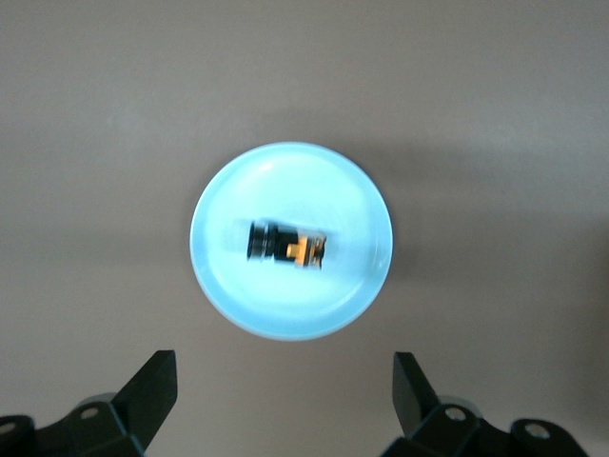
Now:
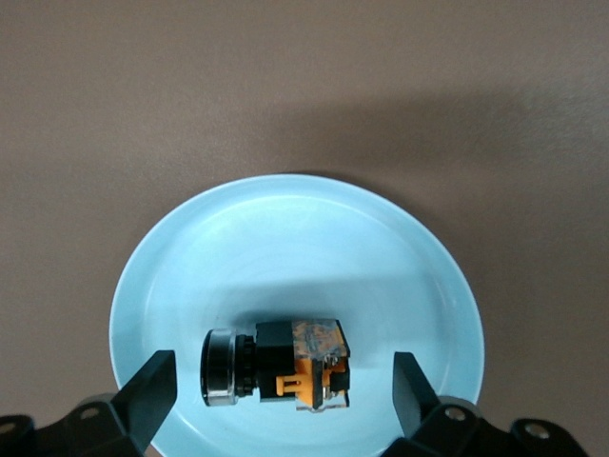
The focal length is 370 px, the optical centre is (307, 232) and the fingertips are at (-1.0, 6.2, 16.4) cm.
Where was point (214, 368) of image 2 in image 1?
[256, 238]
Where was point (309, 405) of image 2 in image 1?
[301, 265]
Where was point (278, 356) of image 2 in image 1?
[289, 236]
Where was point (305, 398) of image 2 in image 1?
[300, 261]
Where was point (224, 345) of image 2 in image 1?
[262, 227]
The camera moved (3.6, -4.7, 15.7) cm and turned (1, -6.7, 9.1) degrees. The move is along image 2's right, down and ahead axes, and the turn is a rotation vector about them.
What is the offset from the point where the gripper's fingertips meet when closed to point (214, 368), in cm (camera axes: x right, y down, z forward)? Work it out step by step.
Match in image 1: (256, 238)
Lens distortion: small
Corrected for the turn = (256, 238) rotated by (-1, 6.7, -9.1) degrees = (301, 249)
Shift in y = 249 - 368 = -119 px
Pixels from centre = 249 - 232 = 17 px
Depth = (focal length * move down - pixels from centre * move ahead) / shift = (370 * (-4.7) - 17 * 15.7) / (-119) = (-1739 - 266.9) / (-119) = -2005.9 / (-119) = 16.9 cm
Right of the camera = (x - centre x) * depth / focal length = (214 - 307) * 16.9 / 370 = -4.2 cm
Down from the camera = (y - centre y) * depth / focal length = (368 - 232) * 16.9 / 370 = 6.2 cm
Offset = (right, down, depth) - fingertips = (-4.2, 6.2, 16.9) - (-1.0, 6.2, 16.4) = (-3.2, 0.0, 0.5) cm
Between the fingers? maybe
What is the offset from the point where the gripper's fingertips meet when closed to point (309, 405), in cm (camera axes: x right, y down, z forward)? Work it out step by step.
Match in image 1: (301, 265)
Lens distortion: small
Corrected for the turn = (301, 265) rotated by (-1, 6.7, -9.1) degrees = (350, 269)
Shift in y = 269 - 405 = -136 px
Pixels from centre = 269 - 232 = 37 px
Depth = (focal length * move down - pixels from centre * move ahead) / shift = (370 * (-4.7) - 37 * 15.7) / (-136) = (-1739 - 580.9) / (-136) = -2319.9 / (-136) = 17.1 cm
Right of the camera = (x - centre x) * depth / focal length = (309 - 307) * 17.1 / 370 = 0.1 cm
Down from the camera = (y - centre y) * depth / focal length = (405 - 232) * 17.1 / 370 = 8.0 cm
Offset = (right, down, depth) - fingertips = (0.1, 8.0, 17.1) - (-1.0, 6.2, 16.4) = (1.1, 1.8, 0.7) cm
Between the fingers? no
